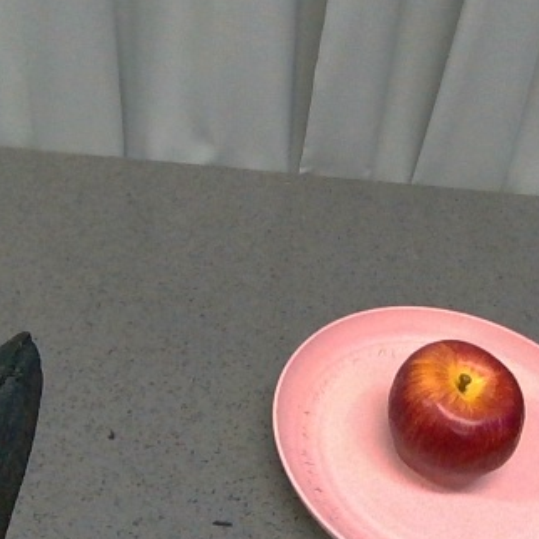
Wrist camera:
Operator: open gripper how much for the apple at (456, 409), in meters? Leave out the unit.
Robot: 0.080
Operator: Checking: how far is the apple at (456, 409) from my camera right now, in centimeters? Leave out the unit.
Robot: 38.2
